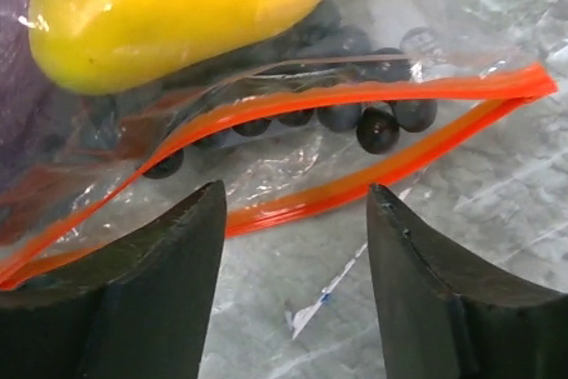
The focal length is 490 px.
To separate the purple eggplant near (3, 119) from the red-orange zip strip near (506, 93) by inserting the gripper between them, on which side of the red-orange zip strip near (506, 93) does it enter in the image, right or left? left
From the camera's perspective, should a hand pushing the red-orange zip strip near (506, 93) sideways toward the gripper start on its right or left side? right
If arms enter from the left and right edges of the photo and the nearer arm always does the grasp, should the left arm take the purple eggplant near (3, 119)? yes
